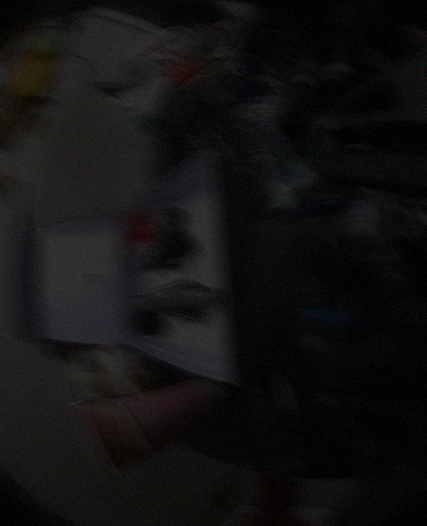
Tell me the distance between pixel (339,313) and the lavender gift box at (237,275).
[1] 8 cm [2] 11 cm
2
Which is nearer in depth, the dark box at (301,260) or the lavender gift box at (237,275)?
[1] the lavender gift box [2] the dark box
2
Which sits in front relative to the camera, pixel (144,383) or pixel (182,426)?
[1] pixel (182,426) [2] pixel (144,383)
1
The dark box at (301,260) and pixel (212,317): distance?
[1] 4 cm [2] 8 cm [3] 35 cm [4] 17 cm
4
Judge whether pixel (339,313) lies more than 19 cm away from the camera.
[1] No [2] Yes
1
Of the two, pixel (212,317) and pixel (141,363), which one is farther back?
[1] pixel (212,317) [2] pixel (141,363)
2
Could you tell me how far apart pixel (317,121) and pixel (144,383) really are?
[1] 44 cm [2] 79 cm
1
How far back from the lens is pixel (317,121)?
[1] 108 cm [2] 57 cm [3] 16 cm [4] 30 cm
3
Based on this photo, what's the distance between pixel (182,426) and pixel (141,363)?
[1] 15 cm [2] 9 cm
1
